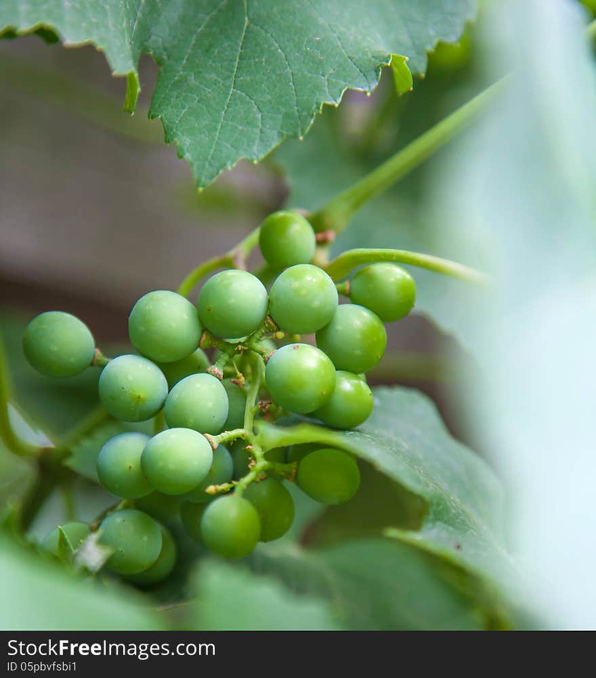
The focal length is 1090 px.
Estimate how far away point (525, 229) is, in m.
0.189
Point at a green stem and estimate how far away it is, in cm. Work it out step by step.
Position in the image: (398, 164)
Opposite edges: (314, 229), (503, 82)
Span in the image = sqrt((503 - 314)**2 + (229 - 82)**2) = 239 px
True span ~ 5.1 cm
Depth = focal length * true span / span in the image = 1090 * 5.1 / 239 = 23.3 cm
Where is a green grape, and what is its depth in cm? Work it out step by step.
Position in the image: (164, 326)
Opposite edges: (136, 302), (192, 351)
Span in the image = sqrt((192 - 136)**2 + (351 - 302)**2) = 74 px
True span ~ 1.2 cm
Depth = focal length * true span / span in the image = 1090 * 1.2 / 74 = 17.7 cm
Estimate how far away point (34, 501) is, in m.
0.220
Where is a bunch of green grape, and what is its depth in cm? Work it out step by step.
Position in the image: (216, 398)
Opposite edges: (50, 550), (384, 262)
Span in the image = sqrt((384 - 50)**2 + (550 - 262)**2) = 441 px
True span ~ 7.3 cm
Depth = focal length * true span / span in the image = 1090 * 7.3 / 441 = 18.0 cm
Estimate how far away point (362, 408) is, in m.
0.180
